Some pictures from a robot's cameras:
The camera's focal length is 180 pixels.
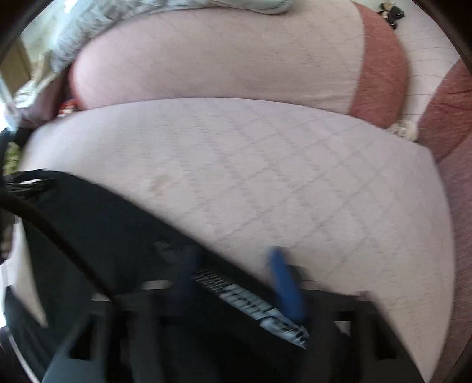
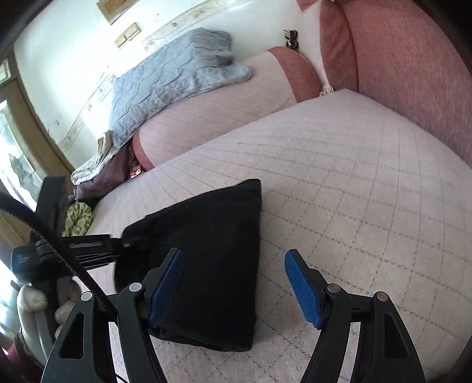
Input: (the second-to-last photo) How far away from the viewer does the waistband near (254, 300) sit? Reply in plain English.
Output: The camera sees the waistband near (254, 300) at a depth of 4.3 inches.
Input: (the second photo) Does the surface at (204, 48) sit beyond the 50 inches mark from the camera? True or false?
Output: False.
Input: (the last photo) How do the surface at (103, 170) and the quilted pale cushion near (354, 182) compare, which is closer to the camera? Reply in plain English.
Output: Of the surface at (103, 170) and the quilted pale cushion near (354, 182), the camera is closer to the quilted pale cushion near (354, 182).
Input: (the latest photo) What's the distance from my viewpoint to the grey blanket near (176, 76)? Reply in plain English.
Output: The grey blanket near (176, 76) sits 18.8 inches from the camera.
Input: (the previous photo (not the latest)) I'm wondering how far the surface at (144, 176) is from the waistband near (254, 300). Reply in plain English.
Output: The 3D distance between the waistband near (254, 300) and the surface at (144, 176) comes to 6.3 inches.
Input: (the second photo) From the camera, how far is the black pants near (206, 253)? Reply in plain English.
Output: From where the picture was taken, the black pants near (206, 253) is about 7.0 inches away.
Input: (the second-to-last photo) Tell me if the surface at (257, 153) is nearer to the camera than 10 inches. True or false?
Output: True.
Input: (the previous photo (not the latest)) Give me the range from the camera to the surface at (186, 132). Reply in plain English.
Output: Along the camera's viewing axis, the surface at (186, 132) is 8.2 inches out.
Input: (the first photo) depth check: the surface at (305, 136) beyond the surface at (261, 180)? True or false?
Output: True.
